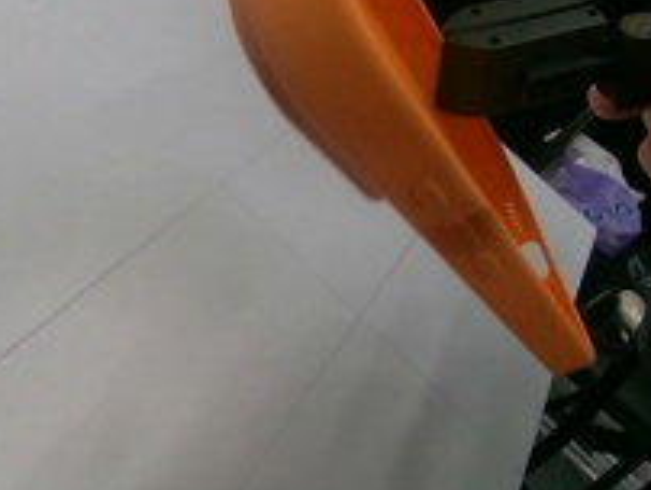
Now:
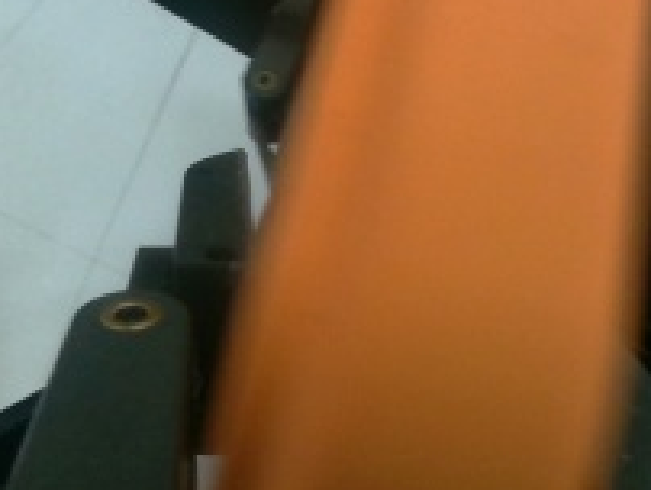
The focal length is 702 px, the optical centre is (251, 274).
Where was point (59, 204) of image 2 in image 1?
[339, 256]
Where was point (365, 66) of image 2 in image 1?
moved
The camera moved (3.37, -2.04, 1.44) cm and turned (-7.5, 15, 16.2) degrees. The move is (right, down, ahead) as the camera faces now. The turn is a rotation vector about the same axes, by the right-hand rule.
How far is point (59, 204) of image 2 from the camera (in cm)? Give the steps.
Match in image 1: (339, 256)
Lens distortion: small
Corrected for the turn = (339, 256) rotated by (7.5, -15, -16.2) degrees = (134, 166)
Shift in x = 134 − 59 = 75 px
Pixels from centre = 134 − 251 = -117 px
Depth = (focal length × move right − pixels from centre × move ahead) ÷ shift = (702 × 3.37 − (-117) × 1.44) ÷ 75 = (2365.74 − (-168.48)) ÷ 75 = 2534.22 ÷ 75 = 33.8 cm
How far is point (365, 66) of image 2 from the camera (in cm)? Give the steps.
Match in image 1: it moved, so can't triangulate
Estimated depth ≈ 6.7 cm
